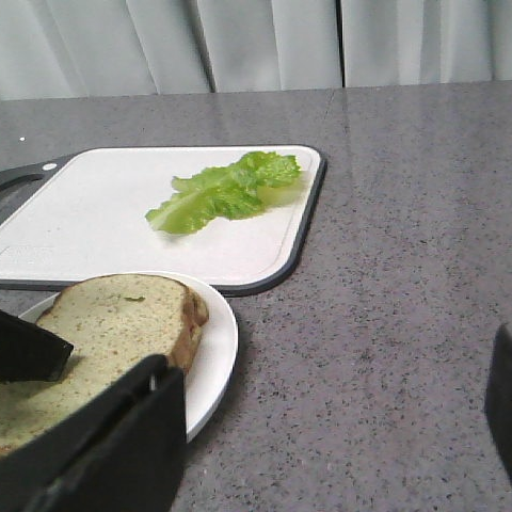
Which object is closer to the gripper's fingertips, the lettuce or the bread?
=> The bread
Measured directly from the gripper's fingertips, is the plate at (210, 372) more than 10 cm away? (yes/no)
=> Yes
